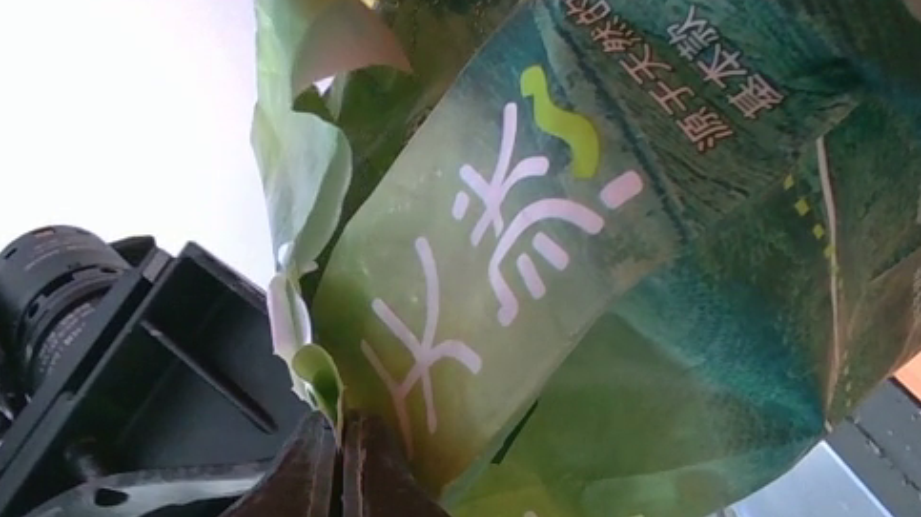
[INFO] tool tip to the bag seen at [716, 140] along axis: 0.6 centimetres
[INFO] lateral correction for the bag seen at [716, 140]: right
